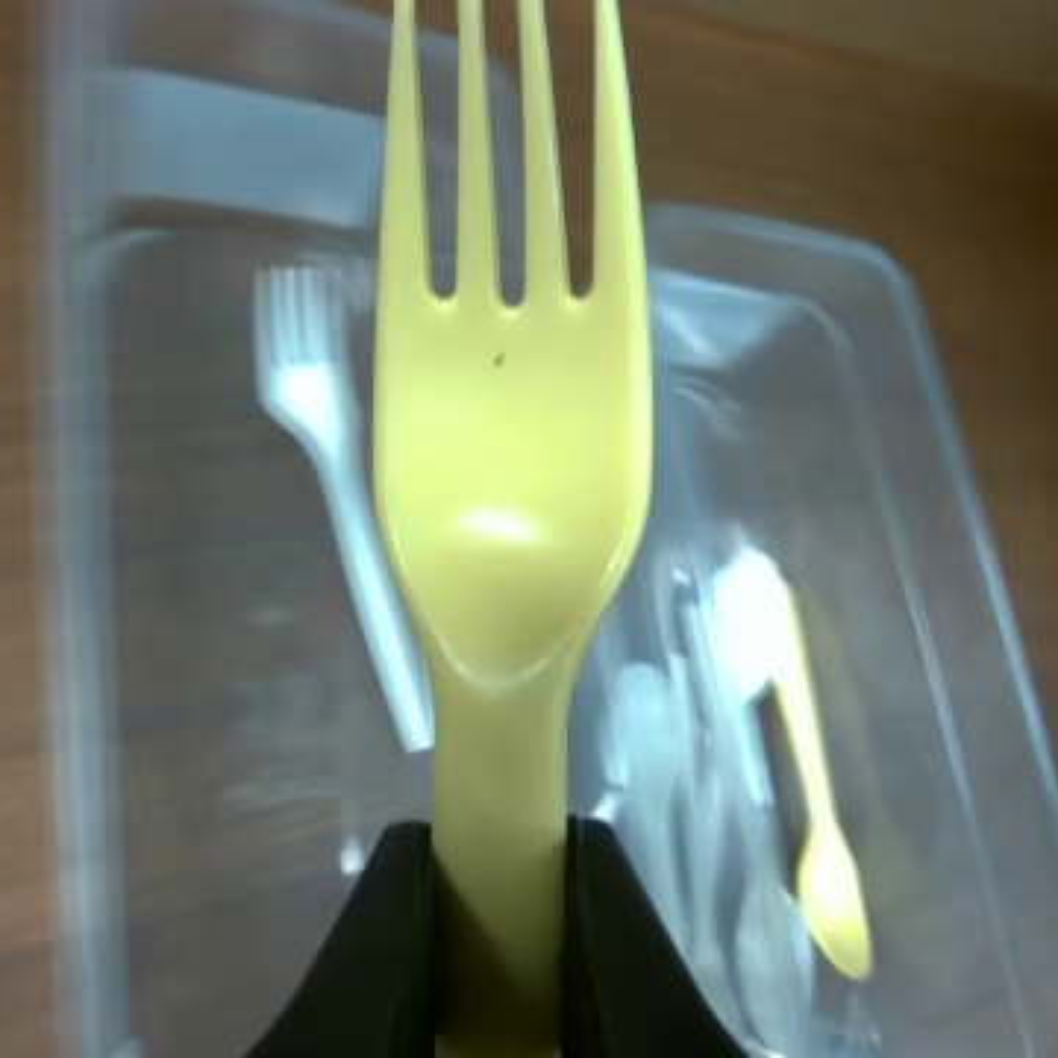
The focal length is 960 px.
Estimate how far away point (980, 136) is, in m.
0.622
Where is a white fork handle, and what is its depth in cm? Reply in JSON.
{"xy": [345, 495], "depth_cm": 33.4}
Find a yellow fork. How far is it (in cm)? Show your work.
Location: (515, 412)
Edges: (383, 526), (642, 526)
Span in pixels = 642 − 383 = 259 px
Real span ≈ 2.6 cm
Distance from the camera = focal length × real span ÷ span in pixels = 960 × 2.6 ÷ 259 = 9.6 cm
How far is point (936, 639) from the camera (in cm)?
45.5
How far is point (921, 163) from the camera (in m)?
0.580
